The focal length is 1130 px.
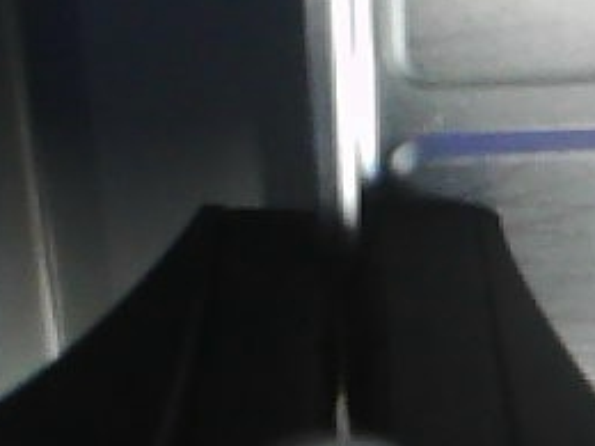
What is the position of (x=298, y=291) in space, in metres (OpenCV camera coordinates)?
(0.000, 0.006, 0.099)

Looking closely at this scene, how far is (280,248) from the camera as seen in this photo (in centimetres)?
10.5

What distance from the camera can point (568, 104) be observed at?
0.12 meters

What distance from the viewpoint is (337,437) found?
8.8 centimetres

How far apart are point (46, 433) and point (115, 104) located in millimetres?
72

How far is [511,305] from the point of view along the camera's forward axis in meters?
0.10

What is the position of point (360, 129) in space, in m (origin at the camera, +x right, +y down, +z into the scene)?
(0.006, -0.009, 0.110)

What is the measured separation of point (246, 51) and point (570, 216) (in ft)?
0.15

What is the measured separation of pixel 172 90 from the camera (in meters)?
0.14

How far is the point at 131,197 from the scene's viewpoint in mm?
149

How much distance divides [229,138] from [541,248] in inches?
1.68

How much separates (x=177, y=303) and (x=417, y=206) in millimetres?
27

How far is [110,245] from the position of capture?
15.2 cm

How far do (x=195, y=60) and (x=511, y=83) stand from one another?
44 mm

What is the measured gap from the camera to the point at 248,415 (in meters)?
0.09

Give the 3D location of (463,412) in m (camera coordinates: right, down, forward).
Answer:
(0.012, 0.013, 0.083)

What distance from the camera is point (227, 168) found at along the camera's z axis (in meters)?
0.15
